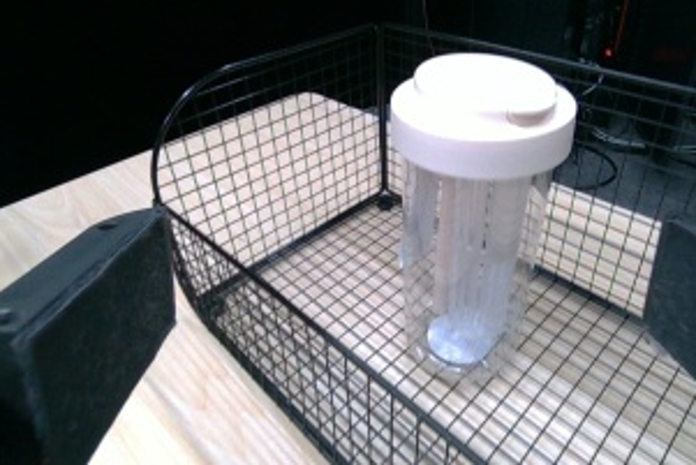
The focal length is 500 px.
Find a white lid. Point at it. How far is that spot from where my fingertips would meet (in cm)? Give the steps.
Where the fingertips would meet: at (397, 225), depth ~ 11.2 cm
White lid: at (482, 112), depth ~ 20.5 cm
Ahead = object depth - fingertip depth = 20.5 - 11.2 = 9.3 cm
Right of the fingertips ~ 4.2 cm
Down from the fingertips ~ -4.0 cm
Total distance = sqrt(ahead**2 + right**2 + down**2) = sqrt(9.3**2 + 4.2**2 + (-4.0)**2) = 11.0 cm
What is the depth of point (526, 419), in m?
0.279
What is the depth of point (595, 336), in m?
0.326
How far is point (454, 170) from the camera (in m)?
0.211
